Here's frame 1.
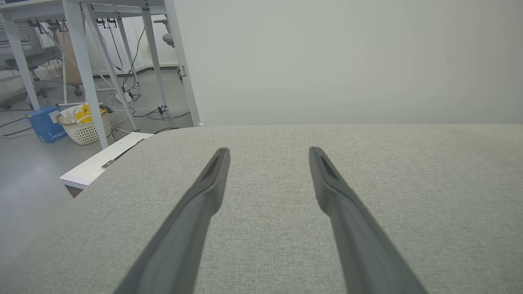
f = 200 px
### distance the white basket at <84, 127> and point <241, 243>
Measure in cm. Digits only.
147.7

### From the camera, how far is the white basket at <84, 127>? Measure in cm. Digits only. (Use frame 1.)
120.8

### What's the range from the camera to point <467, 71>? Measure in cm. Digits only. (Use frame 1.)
56.6

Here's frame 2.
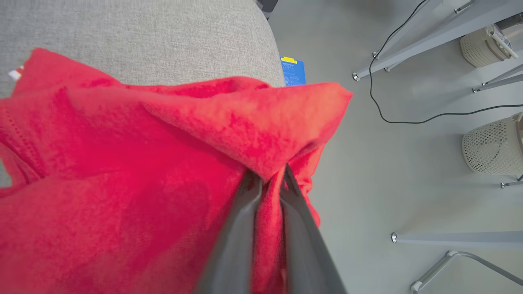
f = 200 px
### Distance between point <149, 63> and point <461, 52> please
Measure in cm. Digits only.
182.6

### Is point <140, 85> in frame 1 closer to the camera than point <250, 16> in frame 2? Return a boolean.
False

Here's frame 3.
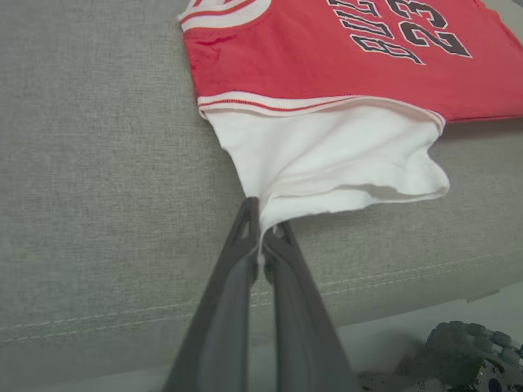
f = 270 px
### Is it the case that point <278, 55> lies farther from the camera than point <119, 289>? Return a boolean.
True

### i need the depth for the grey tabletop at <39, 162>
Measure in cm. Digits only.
14.7

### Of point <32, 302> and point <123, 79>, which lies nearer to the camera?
point <32, 302>

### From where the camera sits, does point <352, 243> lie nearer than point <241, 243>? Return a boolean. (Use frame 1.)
True

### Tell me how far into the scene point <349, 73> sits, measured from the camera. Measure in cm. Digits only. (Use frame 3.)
20.7

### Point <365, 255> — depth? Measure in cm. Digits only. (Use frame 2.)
73.8

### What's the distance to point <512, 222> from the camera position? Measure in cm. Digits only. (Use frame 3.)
23.9

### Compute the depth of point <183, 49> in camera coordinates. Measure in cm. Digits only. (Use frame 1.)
64.7

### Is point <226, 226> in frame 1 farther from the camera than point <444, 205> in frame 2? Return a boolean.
False

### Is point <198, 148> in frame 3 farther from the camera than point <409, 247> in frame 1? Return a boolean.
False

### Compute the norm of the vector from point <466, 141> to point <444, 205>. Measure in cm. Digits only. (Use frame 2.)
42.3

